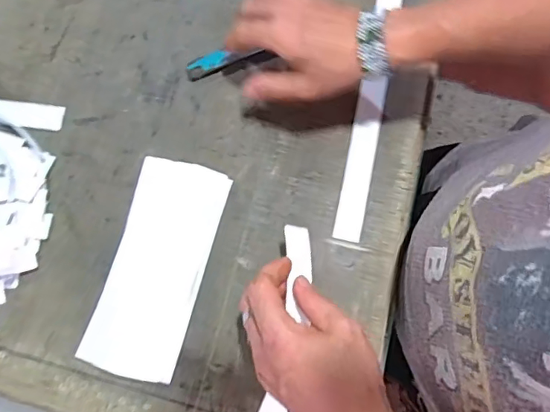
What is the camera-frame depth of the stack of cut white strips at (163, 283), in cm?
47.4
